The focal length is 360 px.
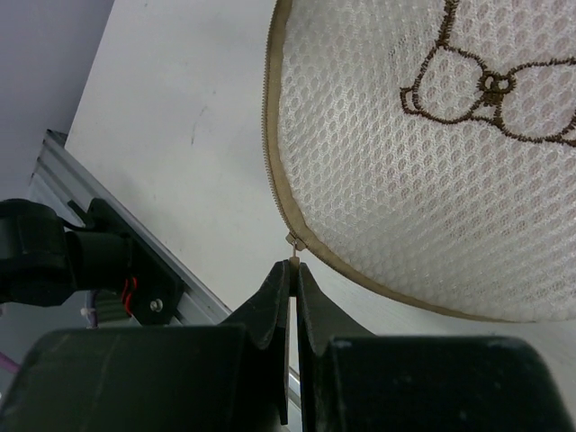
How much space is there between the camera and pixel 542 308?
0.128 metres

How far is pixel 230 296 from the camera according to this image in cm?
33.0

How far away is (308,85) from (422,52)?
42mm

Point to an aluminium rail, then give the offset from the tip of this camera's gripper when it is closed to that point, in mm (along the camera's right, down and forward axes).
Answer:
(200, 298), offset (-92, 58, 199)

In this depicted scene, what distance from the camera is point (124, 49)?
0.461 meters

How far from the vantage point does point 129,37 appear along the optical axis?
0.459 m

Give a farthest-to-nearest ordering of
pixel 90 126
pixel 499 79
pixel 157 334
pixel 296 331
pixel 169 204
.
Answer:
pixel 90 126 → pixel 169 204 → pixel 499 79 → pixel 296 331 → pixel 157 334

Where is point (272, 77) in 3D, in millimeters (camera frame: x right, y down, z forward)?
(-9, -56, 137)

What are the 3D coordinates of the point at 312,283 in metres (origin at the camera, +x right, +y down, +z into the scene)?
(0.006, 0.020, 0.115)

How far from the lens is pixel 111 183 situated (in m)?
0.452

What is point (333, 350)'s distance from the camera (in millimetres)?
34

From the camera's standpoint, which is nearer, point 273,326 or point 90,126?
point 273,326

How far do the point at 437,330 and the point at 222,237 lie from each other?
0.205 m

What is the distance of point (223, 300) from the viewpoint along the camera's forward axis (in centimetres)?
33.5

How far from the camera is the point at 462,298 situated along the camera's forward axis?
0.138 m

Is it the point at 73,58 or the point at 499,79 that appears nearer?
the point at 499,79

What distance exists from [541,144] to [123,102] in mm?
471

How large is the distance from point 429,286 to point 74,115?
0.624 meters
